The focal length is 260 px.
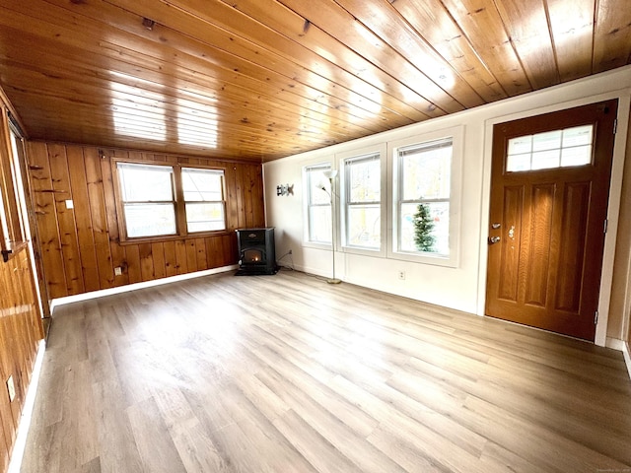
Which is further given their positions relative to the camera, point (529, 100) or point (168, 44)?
point (529, 100)

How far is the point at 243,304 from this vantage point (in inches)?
137

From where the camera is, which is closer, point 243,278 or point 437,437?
point 437,437

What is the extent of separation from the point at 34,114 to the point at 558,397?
195 inches

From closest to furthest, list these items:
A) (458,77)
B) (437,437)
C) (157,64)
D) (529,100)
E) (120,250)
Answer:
(437,437) < (157,64) < (458,77) < (529,100) < (120,250)

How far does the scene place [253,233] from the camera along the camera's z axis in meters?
4.99

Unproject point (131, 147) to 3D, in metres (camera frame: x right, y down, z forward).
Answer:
(-2.80, -1.36, 4.00)

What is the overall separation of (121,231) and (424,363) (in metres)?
4.53

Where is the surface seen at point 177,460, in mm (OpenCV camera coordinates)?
(-694, 1132, 1328)

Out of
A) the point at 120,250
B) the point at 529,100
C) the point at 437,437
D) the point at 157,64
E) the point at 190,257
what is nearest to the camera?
the point at 437,437

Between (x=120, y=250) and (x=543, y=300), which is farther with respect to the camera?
(x=120, y=250)

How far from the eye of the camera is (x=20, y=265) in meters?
2.01

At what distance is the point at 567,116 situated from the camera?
2260 millimetres

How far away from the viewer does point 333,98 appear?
93.9 inches

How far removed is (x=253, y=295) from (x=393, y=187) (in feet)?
8.23

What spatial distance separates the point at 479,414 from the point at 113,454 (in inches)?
80.3

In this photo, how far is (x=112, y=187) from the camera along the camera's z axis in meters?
4.01

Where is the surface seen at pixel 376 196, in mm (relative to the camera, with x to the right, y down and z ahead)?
(902, -594, 3912)

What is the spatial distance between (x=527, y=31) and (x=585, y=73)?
1066mm

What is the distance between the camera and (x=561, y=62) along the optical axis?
1.91 m

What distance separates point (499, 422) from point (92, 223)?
5.10 m

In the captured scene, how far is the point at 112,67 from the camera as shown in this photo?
5.77ft

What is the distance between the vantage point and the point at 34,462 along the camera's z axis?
1325 millimetres
